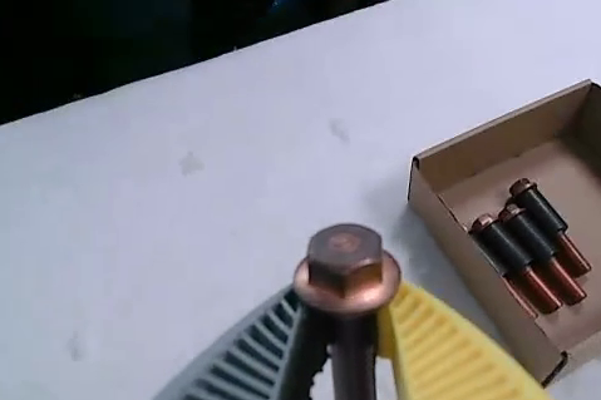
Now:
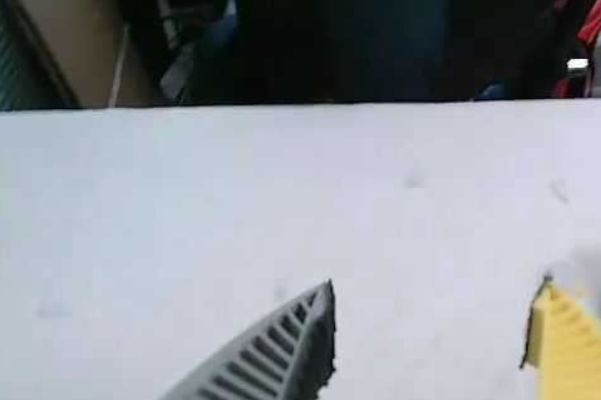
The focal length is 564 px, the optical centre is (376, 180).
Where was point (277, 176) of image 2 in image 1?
[43, 201]
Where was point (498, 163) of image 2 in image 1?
[277, 114]
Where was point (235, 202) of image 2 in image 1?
[2, 248]
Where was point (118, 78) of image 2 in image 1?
out of view
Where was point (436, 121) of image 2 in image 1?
[205, 82]
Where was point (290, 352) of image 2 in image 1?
on the gripper
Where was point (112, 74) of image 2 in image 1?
out of view
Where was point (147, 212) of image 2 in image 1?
out of view
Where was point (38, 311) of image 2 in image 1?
out of view
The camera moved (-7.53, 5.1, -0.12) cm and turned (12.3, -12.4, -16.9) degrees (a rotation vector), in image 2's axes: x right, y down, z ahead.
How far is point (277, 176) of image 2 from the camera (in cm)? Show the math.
Match in image 1: (43, 201)
Lens distortion: small
Without the rotation = (43, 201) rotated by (-12.3, 12.4, 16.9) degrees = (177, 242)
Disparity in x = 177 - 277 = -100 px
Pixels from centre = 177 - 376 = -199 px
Depth = (focal length * move right - pixels from centre * move ahead) / disparity = (564 * (-7.53) - (-199) * (-0.12)) / (-100) = (-4246.92 - 23.88) / (-100) = -4270.8 / (-100) = 42.7 cm
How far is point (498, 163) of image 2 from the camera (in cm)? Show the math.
Match in image 1: (277, 114)
Lens distortion: small
Without the rotation = (277, 114) rotated by (-12.3, 12.4, 16.9) degrees = (404, 227)
Disparity in x = 404 - 498 = -94 px
Pixels from centre = 404 - 376 = 28 px
Depth = (focal length * move right - pixels from centre * move ahead) / disparity = (564 * (-7.53) - 28 * (-0.12)) / (-94) = (-4246.92 - (-3.36)) / (-94) = -4243.56 / (-94) = 45.1 cm
